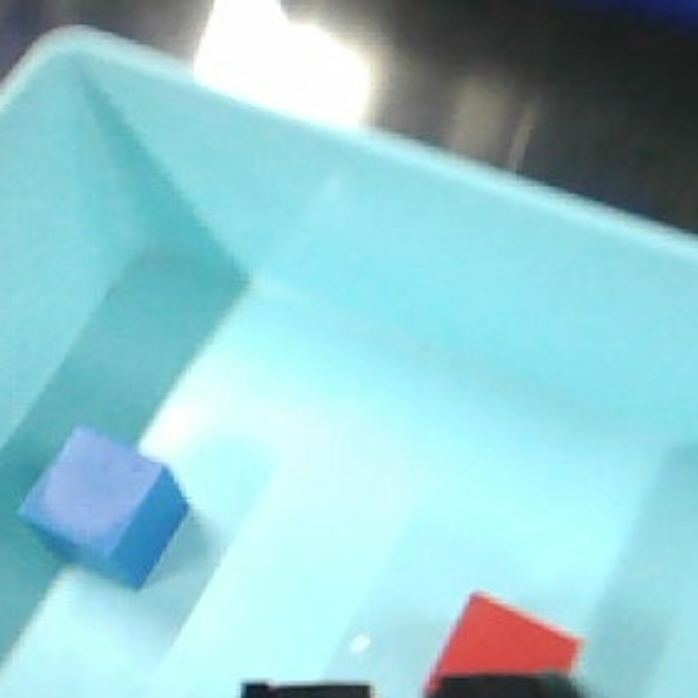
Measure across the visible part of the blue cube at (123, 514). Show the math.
Physical span ≈ 4.5 cm
Opposite edges: (43, 474), (169, 538)
Apparent span = √((169 − 43)² + (538 − 474)²) = 141 px
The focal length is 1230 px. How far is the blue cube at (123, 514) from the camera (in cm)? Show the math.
Depth = focal length × physical span ÷ apparent span = 1230 × 4.5 ÷ 141 = 39.3 cm
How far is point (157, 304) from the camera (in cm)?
44.9
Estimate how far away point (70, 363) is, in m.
0.438
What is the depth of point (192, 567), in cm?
39.9
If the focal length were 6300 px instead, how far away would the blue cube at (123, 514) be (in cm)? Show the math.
Depth = focal length × physical span ÷ apparent span = 6300 × 4.5 ÷ 141 = 201.1 cm
